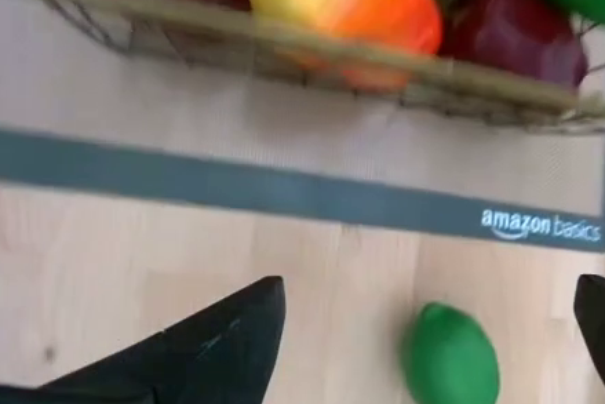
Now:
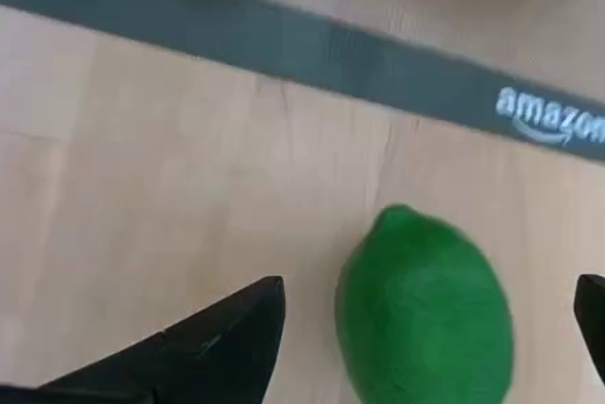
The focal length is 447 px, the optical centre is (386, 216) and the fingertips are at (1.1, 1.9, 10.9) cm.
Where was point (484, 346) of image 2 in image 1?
[483, 379]
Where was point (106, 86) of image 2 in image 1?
[262, 243]
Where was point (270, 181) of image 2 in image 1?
[355, 287]
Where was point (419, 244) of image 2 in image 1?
[448, 328]
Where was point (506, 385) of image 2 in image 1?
[495, 396]
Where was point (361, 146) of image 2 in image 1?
[404, 258]
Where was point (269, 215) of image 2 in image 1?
[356, 307]
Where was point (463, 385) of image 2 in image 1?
[473, 398]
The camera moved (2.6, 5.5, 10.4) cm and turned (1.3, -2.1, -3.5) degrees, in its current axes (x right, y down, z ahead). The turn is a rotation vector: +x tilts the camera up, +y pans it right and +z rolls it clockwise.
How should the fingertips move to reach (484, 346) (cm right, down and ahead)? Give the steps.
Match in image 1: (483, 379)
Lens distortion: small
With the camera's turn undone = (483, 379) rotated by (-1.3, 2.1, 3.5) degrees = (491, 398)
Disparity in y = 398 - 346 = 52 px
Pixels from centre = 398 - 216 = 182 px
Depth = (focal length × move down - pixels from centre × move ahead) / disparity = (447 × 5.5 - 182 × 10.4) / 52 = (2458.5 - 1892.8) / 52 = 565.7 / 52 = 10.9 cm
Right of the camera = (x - centre x) × depth / focal length = (484 - 386) × 10.9 / 447 = 2.4 cm
Down from the camera = (y - centre y) × depth / focal length = (346 - 216) × 10.9 / 447 = 3.2 cm
From the fingertips = (right, down, depth) - fingertips = (2.4, 3.2, 10.9) - (1.1, 1.9, 10.9) = (1.3, 1.3, 0.0) cm
Between the fingers? maybe
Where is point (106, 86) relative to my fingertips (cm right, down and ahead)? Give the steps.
Match in image 1: (262, 243)
Lens distortion: small
With the camera's turn undone = (262, 243) rotated by (-1.3, 2.1, 3.5) degrees = (278, 246)
Disparity in x = 278 - 106 = 172 px
Pixels from centre = 278 - 386 = -108 px
Depth = (focal length × move right - pixels from centre × move ahead) / disparity = (447 × 2.6 - (-108) × 10.4) / 172 = (1162.2 - (-1123.2)) / 172 = 2285.4 / 172 = 13.3 cm
Right of the camera = (x - centre x) × depth / focal length = (106 - 386) × 13.3 / 447 = -8.3 cm
Down from the camera = (y - centre y) × depth / focal length = (86 - 216) × 13.3 / 447 = -3.9 cm
From the fingertips = (right, down, depth) - fingertips = (-8.3, -3.9, 13.3) - (1.1, 1.9, 10.9) = (-9.4, -5.8, 2.4) cm
Between the fingers? no
